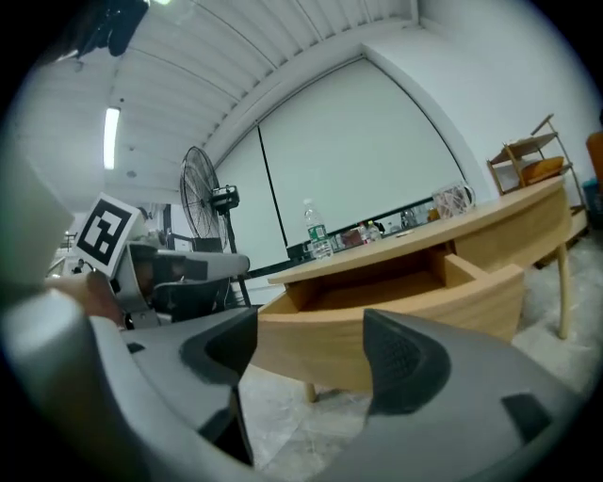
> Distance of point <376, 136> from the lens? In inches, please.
40.9 in.
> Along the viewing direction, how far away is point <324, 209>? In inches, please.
51.7 in.
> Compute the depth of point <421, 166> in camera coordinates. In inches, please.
35.0 in.
